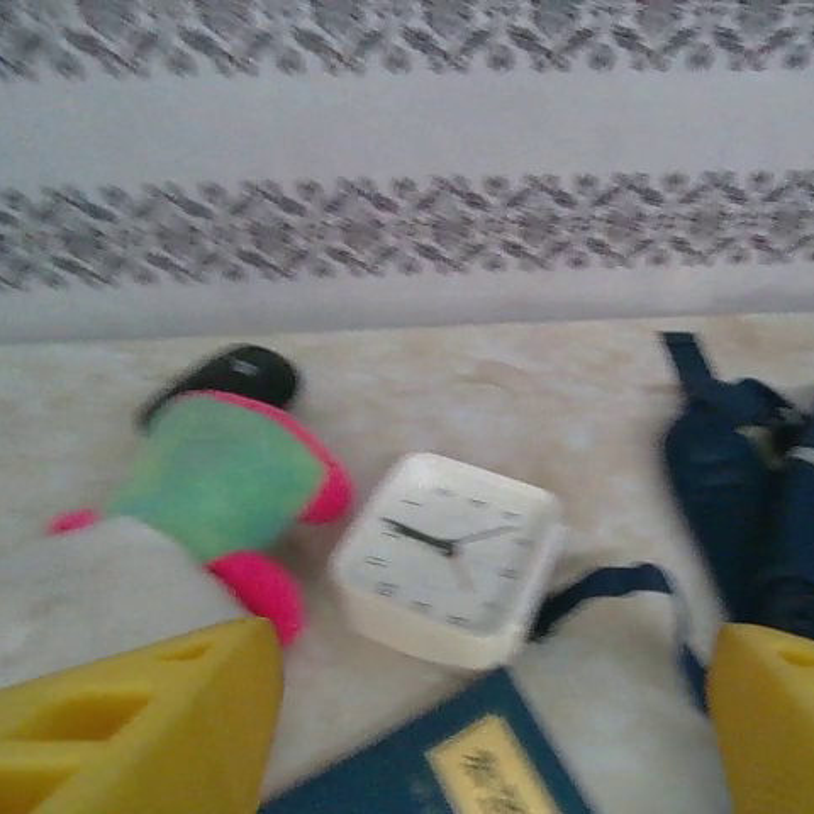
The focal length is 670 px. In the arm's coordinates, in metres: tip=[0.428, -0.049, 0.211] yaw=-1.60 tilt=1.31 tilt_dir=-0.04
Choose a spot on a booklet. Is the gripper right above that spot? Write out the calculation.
Booklet: at (450, 772)
Spot straight below the gripper: below the picture
Gap right in the picture ~ -0.009 m
Gap up in the picture ~ 0.054 m
Picture right, in the arm's axes = (cos(yaw), sin(yaw)) = (cos(-1.60), sin(-1.60)) = (-0.029, -1.000)
Picture up, in the arm's axes = (-sin(yaw), cos(yaw)) = (1.000, -0.029)
Move = gap right * picture right + gap up * picture up = -0.009 * (-0.029, -1.000) + 0.054 * (1.000, -0.029) = (0.054, 0.007) m
New position = tip + move = (0.428, -0.049) + (0.054, 0.007) = (0.482, -0.042) m
Distance to move = sqrt(0.054**2 + 0.007**2) = 0.054 m
Lined up (within 0.02 m)? 0.054 >= 0.02, so no
